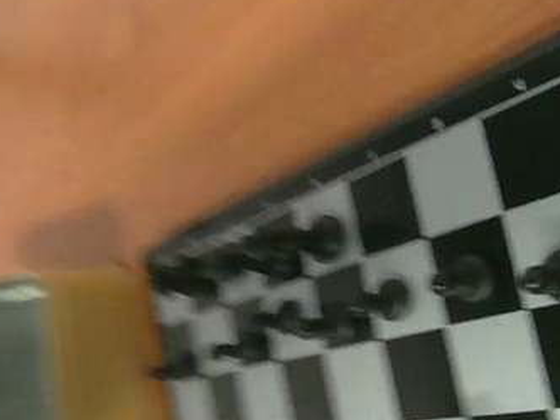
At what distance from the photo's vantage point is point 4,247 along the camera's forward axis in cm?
61.8

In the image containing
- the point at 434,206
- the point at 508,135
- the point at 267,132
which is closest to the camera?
the point at 508,135

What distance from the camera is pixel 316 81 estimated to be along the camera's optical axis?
0.972 ft

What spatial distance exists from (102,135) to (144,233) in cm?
8.3

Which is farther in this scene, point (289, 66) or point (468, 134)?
point (289, 66)

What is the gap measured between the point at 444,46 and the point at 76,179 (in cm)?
32.4

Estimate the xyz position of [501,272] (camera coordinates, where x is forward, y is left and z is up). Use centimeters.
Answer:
(20.6, -7.1, -2.0)

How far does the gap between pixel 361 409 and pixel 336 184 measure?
8.9cm

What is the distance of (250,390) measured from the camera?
309 millimetres

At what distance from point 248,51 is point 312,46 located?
0.046 metres

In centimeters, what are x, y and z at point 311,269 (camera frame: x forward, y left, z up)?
(27.5, -1.3, -2.5)

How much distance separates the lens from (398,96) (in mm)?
261

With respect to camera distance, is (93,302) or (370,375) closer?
(370,375)

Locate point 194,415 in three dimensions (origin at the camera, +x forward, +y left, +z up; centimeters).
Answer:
(34.6, 4.5, -10.9)

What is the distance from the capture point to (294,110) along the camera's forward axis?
30.7 centimetres

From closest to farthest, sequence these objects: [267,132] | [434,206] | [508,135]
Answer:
[508,135]
[434,206]
[267,132]

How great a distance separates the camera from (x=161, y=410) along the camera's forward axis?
16.12 inches

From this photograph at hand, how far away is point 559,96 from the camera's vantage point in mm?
193

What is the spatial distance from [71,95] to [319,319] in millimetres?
309

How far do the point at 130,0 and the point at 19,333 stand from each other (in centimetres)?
25.1

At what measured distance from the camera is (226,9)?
34.6 centimetres

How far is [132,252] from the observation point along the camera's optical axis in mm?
429

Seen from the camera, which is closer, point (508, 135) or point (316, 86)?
point (508, 135)
